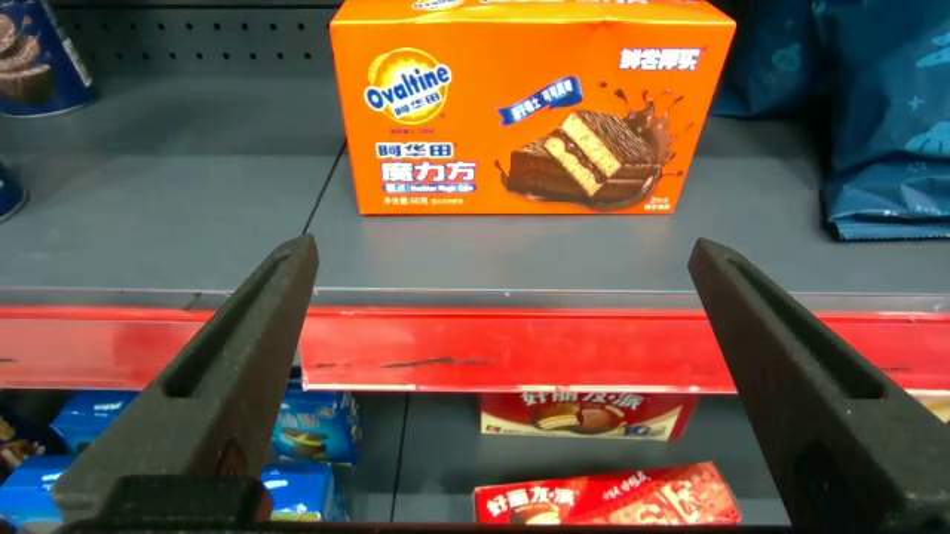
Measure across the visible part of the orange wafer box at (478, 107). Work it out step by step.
Physical size ≈ 18.3 cm
Edges: (343, 107), (707, 107)
Size in the image = 707 − 343 = 364 px
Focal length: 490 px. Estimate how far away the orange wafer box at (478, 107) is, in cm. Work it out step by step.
Depth = focal length × physical size / size in the image = 490 × 18.3 / 364 = 24.6 cm
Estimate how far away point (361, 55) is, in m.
0.23
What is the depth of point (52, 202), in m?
0.28
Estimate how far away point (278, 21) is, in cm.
42.7
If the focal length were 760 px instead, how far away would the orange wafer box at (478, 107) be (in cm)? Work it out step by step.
Depth = focal length × physical size / size in the image = 760 × 18.3 / 364 = 38.2 cm
